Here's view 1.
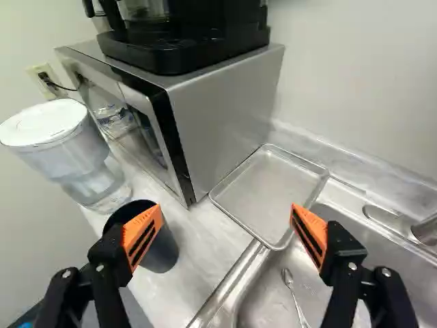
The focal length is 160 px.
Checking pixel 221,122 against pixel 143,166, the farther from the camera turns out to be pixel 143,166.
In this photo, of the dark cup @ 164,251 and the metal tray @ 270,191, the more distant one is the metal tray.
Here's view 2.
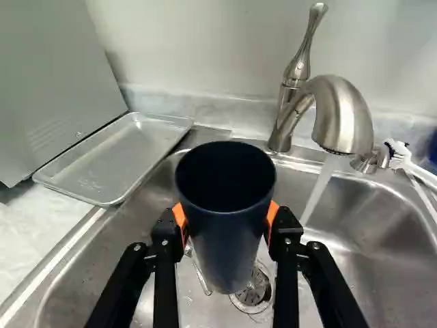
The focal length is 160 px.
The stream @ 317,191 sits 19.6 centimeters from the camera.
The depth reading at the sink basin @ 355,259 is 40.1 centimeters.
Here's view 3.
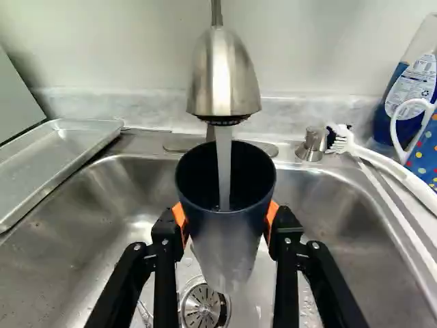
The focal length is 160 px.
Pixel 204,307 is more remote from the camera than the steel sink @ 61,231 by 4.5 centimeters.
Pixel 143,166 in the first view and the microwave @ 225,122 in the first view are 35.1 centimeters apart.
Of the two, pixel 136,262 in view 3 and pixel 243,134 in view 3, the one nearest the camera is pixel 136,262 in view 3.
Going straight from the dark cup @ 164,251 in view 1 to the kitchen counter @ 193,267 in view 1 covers 10.0 centimeters.
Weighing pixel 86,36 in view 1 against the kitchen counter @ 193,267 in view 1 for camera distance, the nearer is the kitchen counter @ 193,267 in view 1.
